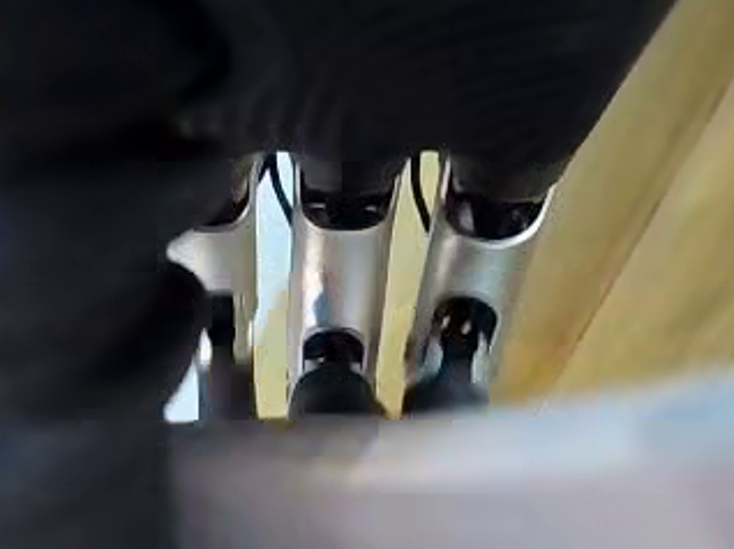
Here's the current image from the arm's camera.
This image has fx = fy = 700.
The image puts the point at (x=550, y=100) at a depth of 8cm.
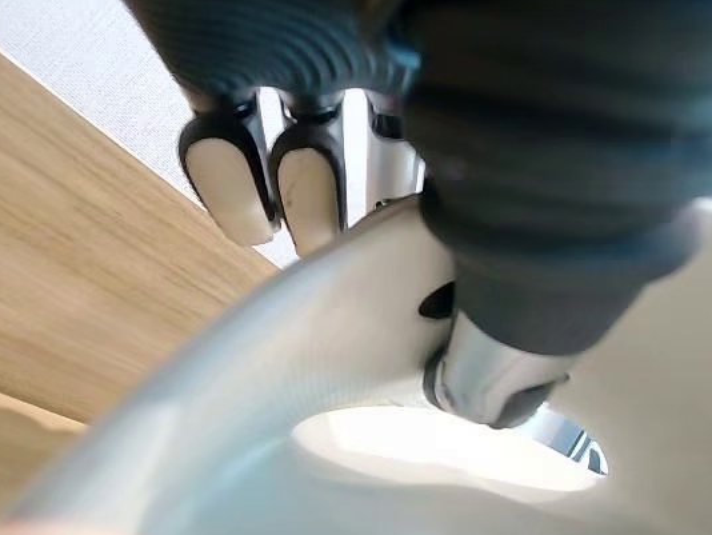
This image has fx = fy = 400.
The image puts the point at (x=308, y=326) at a depth of 8cm.
